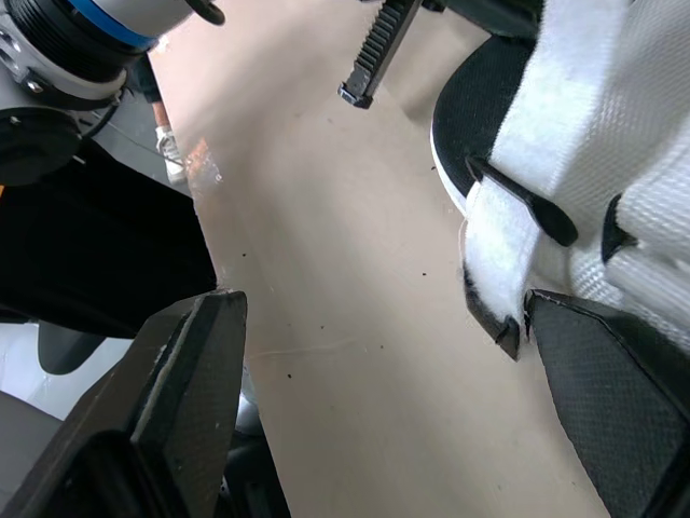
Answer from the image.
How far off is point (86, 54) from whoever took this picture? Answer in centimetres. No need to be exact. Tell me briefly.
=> The estimated depth of point (86, 54) from the camera is 20 centimeters.
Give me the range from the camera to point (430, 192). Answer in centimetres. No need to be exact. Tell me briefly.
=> From where the picture was taken, point (430, 192) is about 16 centimeters away.
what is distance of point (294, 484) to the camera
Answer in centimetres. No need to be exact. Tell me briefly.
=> From the viewpoint of this photo, point (294, 484) is 16 centimeters away.
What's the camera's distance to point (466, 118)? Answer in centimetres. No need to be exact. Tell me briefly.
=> In camera coordinates, point (466, 118) has a depth of 14 centimeters.
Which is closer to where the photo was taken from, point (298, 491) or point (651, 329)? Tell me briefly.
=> Between point (298, 491) and point (651, 329), the lens is nearest to point (651, 329).
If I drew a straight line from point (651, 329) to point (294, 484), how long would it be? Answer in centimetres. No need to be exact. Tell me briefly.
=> The direct distance between point (651, 329) and point (294, 484) works out to 13 centimeters.
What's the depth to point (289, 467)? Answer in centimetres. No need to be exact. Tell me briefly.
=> Point (289, 467) lies at roughly 16 centimeters from the camera.
